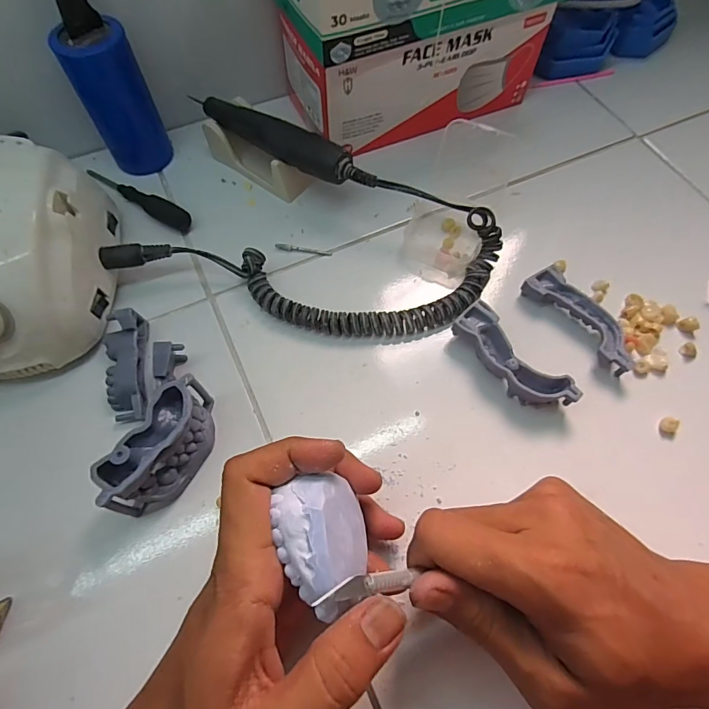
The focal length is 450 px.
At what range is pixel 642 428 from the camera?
28.8 centimetres

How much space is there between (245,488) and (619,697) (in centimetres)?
16.6

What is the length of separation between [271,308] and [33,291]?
0.462ft

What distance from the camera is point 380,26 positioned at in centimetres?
30.0

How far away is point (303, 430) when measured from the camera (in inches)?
11.41

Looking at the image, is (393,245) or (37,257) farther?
(393,245)

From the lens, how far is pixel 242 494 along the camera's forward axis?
19.2cm

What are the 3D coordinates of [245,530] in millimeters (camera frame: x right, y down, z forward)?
(-45, 73, 186)

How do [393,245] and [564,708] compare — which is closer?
[564,708]

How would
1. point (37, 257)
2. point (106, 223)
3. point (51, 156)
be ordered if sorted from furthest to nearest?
1. point (106, 223)
2. point (51, 156)
3. point (37, 257)

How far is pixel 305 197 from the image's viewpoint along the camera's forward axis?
37.3 centimetres

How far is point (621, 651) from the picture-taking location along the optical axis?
0.553 ft

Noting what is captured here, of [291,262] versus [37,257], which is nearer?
[37,257]

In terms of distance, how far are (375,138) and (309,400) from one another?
239 mm

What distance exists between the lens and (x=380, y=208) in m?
0.368

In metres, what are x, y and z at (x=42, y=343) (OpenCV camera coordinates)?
(-0.192, -0.007, 0.277)

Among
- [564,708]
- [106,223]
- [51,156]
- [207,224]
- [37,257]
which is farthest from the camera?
[207,224]

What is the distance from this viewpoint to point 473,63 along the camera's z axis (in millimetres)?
360

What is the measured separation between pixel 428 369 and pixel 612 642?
0.175 metres

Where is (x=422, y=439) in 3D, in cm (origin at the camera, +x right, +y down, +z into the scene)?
(4.3, 5.4, 28.5)

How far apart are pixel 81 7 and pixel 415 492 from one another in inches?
14.84

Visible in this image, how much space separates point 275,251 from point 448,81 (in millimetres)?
198

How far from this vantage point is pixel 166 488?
259mm
